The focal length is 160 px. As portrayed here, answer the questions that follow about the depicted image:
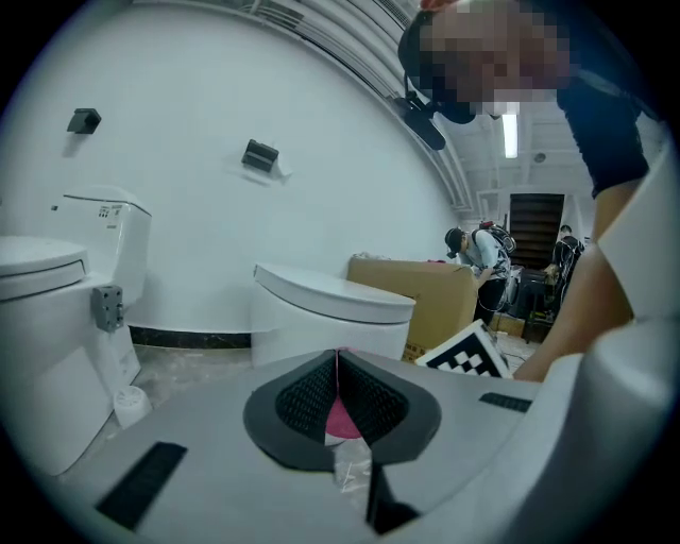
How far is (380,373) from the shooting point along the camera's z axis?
0.073 meters

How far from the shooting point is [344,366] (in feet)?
0.313

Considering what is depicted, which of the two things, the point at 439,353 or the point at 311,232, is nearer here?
the point at 439,353

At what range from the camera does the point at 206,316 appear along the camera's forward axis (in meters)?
0.655

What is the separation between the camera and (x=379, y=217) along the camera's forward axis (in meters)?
1.420

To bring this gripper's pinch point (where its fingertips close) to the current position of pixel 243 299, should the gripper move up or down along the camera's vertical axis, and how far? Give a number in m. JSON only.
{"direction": "down", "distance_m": 0.084}

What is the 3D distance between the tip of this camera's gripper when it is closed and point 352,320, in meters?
0.159

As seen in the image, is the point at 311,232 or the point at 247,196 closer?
the point at 247,196

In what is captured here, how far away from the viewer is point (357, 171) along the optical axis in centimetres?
118.5

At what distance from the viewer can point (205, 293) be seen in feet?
2.130

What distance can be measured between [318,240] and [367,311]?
2.747 feet

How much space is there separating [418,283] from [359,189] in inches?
35.00

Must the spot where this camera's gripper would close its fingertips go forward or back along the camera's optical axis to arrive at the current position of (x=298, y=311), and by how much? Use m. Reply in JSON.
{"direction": "forward", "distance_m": 0.193}

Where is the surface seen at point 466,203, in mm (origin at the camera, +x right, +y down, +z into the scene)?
(2960, -1603, 2907)

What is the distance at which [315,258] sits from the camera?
1029mm

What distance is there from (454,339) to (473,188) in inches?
163.28

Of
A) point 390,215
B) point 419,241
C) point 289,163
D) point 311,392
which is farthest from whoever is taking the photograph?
point 419,241

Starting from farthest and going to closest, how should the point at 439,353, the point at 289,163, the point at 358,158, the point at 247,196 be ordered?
the point at 358,158, the point at 289,163, the point at 247,196, the point at 439,353

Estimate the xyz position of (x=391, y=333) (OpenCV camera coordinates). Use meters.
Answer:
(0.100, 0.112, 0.280)

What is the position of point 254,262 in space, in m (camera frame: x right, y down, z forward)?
(-0.440, -0.055, 0.792)

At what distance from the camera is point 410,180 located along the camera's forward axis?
5.799 ft

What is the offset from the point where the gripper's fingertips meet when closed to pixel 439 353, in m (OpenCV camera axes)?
(0.080, 0.016, 0.006)

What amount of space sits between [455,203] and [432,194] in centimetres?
136.4

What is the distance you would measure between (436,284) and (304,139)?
1.179m

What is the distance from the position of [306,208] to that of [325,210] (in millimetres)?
145

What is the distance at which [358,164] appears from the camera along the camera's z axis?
3.879ft

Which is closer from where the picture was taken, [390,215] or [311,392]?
[311,392]
